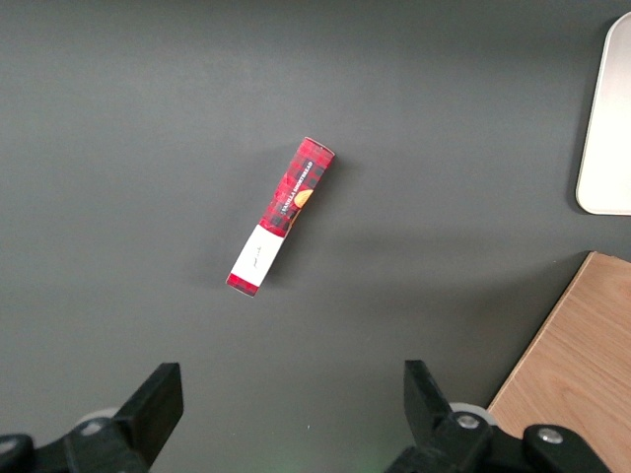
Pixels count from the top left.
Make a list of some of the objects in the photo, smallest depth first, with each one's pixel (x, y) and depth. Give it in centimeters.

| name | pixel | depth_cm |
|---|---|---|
| red plaid box | [312, 159] | 45.6 |
| wooden board | [575, 374] | 51.2 |
| white tray | [604, 177] | 54.5 |

